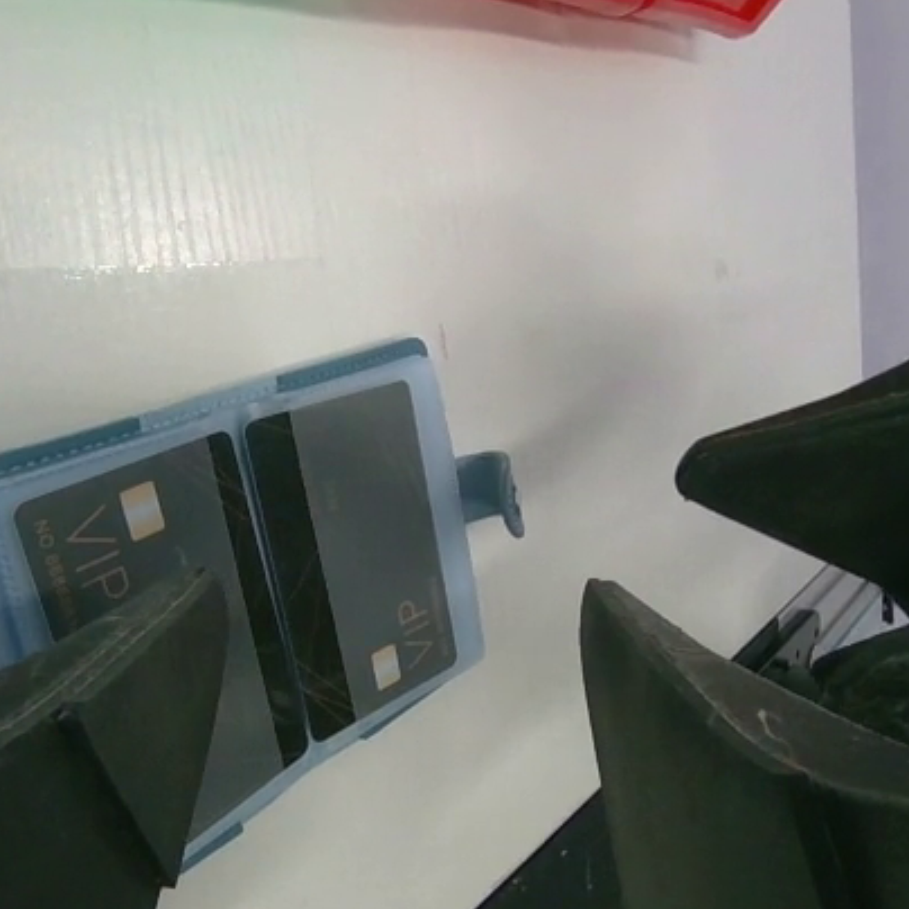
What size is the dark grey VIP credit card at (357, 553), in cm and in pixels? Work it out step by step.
Real span ~ 8.6 cm
Endpoints: (324, 403), (390, 699)
Span in pixels = sqrt((390 - 324)**2 + (699 - 403)**2) = 303 px
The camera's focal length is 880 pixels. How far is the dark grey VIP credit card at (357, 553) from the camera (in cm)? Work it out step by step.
Depth = focal length * real span / span in pixels = 880 * 8.6 / 303 = 25.0 cm
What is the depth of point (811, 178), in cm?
56.0
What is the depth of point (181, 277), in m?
0.20
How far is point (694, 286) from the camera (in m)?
0.42
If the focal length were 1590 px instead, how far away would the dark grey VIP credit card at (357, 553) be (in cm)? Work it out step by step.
Depth = focal length * real span / span in pixels = 1590 * 8.6 / 303 = 45.1 cm
